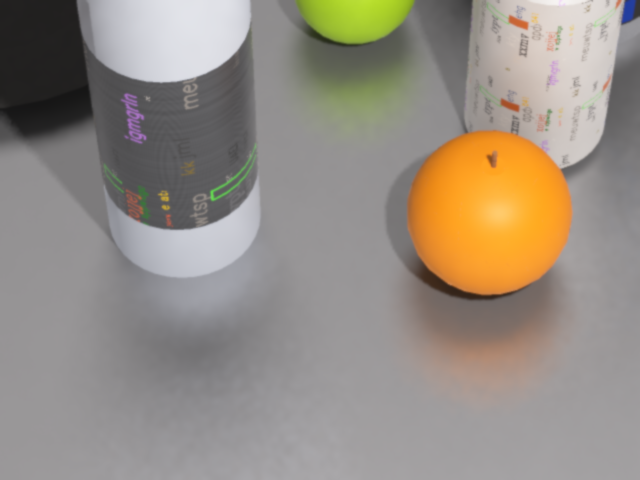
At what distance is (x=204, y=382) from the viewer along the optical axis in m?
1.028

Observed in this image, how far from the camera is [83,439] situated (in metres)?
1.010

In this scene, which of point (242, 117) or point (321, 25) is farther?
point (321, 25)

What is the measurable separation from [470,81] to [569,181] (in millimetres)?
74

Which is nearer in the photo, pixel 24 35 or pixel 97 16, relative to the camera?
pixel 97 16

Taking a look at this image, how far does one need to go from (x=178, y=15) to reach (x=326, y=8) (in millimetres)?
212

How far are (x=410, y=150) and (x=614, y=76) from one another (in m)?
0.119

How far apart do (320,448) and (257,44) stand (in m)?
0.250

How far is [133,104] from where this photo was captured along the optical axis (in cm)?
95.7

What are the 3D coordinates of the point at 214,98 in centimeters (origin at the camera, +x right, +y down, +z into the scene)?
(-4.7, -6.3, 96.1)

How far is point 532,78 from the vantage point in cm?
103.4

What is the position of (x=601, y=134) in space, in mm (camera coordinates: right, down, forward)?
(144, -54, 1104)

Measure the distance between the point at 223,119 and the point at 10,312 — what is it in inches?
6.24

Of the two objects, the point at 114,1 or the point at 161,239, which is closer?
the point at 114,1

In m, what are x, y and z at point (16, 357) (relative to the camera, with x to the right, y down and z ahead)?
(-0.146, 0.056, 1.037)

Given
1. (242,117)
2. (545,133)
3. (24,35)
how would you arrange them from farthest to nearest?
(24,35) > (545,133) > (242,117)

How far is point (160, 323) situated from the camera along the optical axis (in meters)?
1.047

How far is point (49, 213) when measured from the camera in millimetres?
1086

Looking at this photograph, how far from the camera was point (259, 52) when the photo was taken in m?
1.147

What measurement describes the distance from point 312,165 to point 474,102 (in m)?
0.089

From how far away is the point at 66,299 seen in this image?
105.6 cm

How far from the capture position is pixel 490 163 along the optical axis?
39.79 inches

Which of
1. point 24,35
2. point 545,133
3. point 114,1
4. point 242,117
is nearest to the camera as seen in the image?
point 114,1
